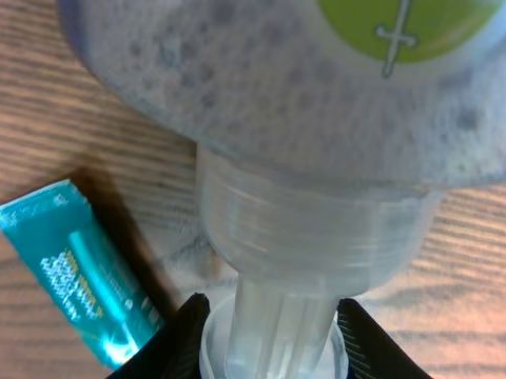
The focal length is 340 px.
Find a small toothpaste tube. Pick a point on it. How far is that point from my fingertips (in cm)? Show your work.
Where the fingertips would meet: pixel (275, 311), depth: about 9.5 cm
Small toothpaste tube: pixel (46, 221), depth: about 8.9 cm
Forward = object depth - fingertip depth = 8.9 - 9.5 = -0.6 cm
Right of the fingertips: about -5.9 cm
Down from the fingertips: about -2.6 cm
Total distance = sqrt(forward^2 + right^2 + down^2) = sqrt((-0.6)^2 + (-5.9)^2 + (-2.6)^2) = 6.5 cm
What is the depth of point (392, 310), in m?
0.109
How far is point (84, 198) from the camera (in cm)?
9.3
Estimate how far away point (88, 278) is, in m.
0.092
